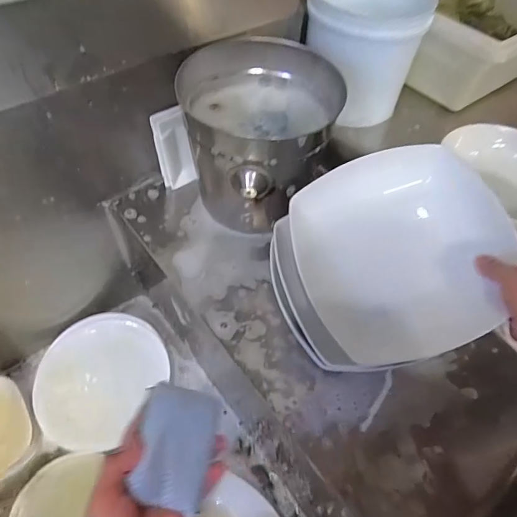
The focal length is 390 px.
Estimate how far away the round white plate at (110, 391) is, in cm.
70.0
